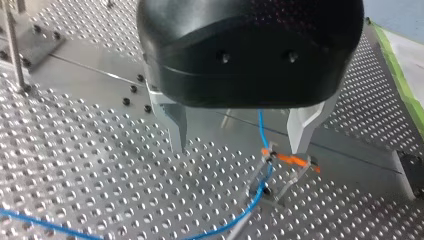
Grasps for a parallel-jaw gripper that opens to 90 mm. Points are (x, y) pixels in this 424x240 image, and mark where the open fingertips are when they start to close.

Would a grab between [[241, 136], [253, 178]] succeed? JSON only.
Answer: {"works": false, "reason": "misses"}

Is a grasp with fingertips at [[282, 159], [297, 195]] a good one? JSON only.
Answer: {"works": false, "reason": "blocked"}

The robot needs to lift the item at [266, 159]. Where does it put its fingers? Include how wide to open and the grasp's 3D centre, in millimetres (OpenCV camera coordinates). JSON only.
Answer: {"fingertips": [[264, 141], [277, 174]], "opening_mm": 57, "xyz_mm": [79, 43, 426]}

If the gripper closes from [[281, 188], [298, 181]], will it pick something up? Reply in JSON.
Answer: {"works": false, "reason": "finger_hits_object"}

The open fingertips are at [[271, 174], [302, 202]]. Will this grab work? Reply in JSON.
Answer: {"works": true}

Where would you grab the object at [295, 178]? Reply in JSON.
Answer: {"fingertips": [[278, 181], [294, 195]]}

